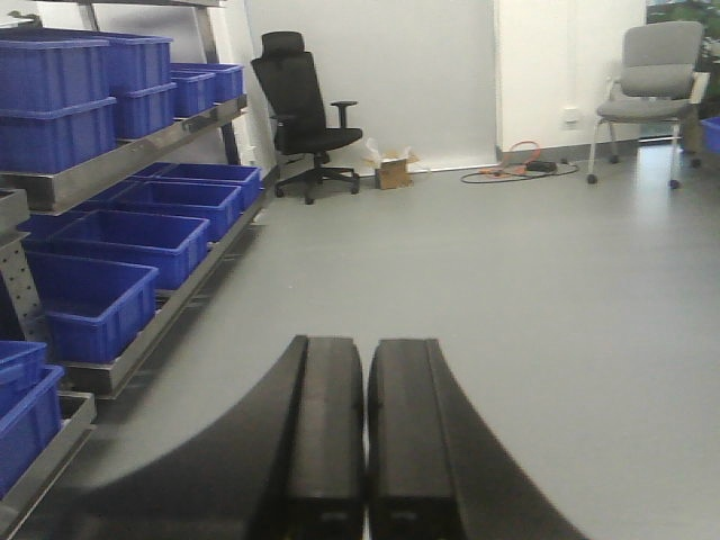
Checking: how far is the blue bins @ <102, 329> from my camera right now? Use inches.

60.0 inches

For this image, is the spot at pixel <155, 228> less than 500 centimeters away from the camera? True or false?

true

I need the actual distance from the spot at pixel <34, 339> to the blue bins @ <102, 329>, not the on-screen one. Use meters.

0.183 meters

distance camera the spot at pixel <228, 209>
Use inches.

103.4 inches

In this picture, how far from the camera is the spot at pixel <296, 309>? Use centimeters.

222.2 centimeters

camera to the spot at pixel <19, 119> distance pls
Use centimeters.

126.8 centimeters

